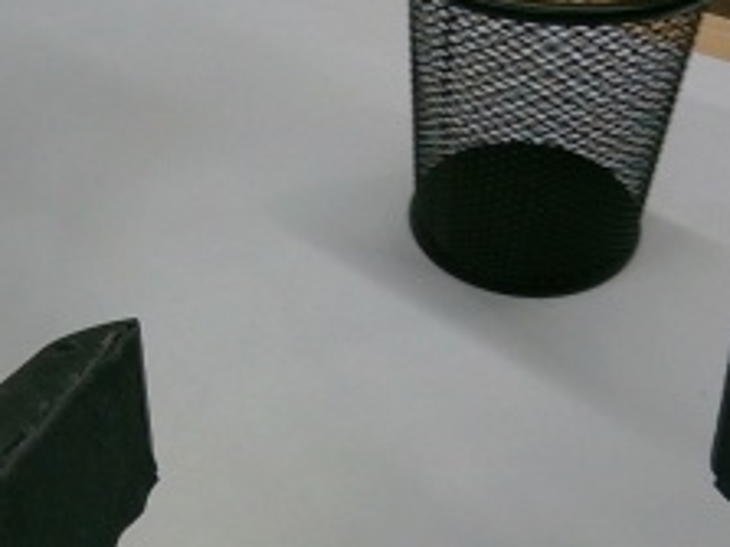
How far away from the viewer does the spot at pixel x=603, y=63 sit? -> Roughly 17.9 cm from the viewpoint.
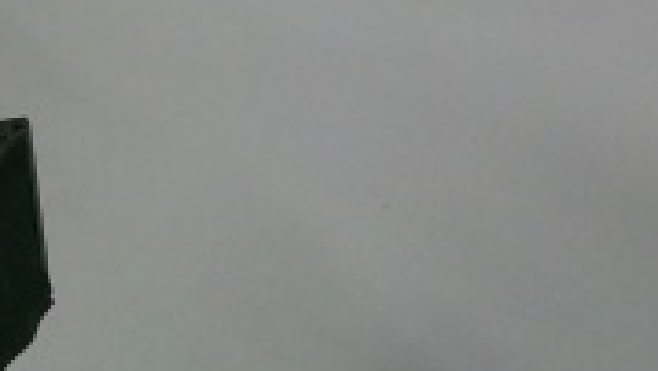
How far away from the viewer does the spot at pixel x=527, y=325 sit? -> Roughly 16.4 cm from the viewpoint.
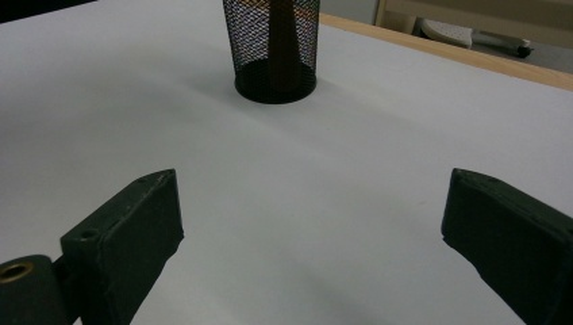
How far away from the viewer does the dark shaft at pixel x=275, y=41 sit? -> Roughly 23.6 cm from the viewpoint.
